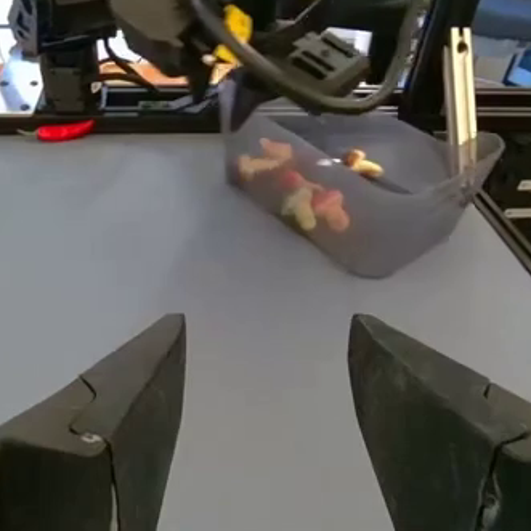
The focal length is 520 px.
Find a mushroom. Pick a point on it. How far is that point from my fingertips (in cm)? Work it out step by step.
Where the fingertips would meet: pixel (271, 338), depth ≈ 11.0 cm
Mushroom: pixel (326, 201), depth ≈ 36.7 cm
Forward = object depth - fingertip depth = 36.7 - 11.0 = 25.7 cm
Right of the fingertips ≈ 6.3 cm
Down from the fingertips ≈ -5.2 cm
Distance = √(forward² + right² + down²) = √(25.7² + 6.3² + (-5.2)²) = 27.0 cm
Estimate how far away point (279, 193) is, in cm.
40.2
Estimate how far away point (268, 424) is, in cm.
28.4
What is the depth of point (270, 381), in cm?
30.5
